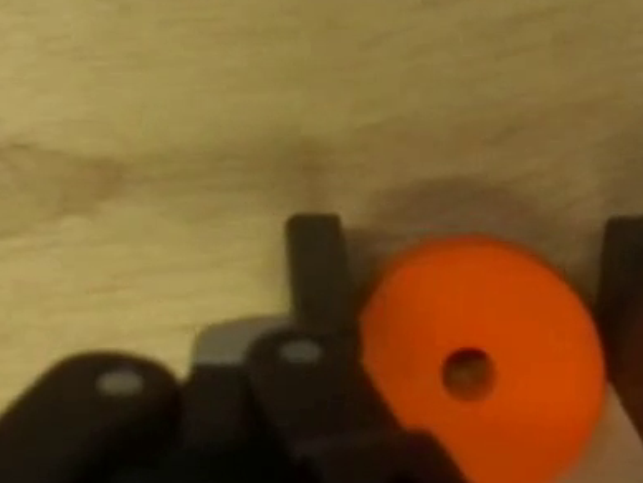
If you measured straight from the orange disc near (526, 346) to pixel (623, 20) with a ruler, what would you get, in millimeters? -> approx. 48 millimeters
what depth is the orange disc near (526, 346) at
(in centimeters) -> approx. 17.0 centimeters
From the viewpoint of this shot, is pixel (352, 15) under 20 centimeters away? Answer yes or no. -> yes
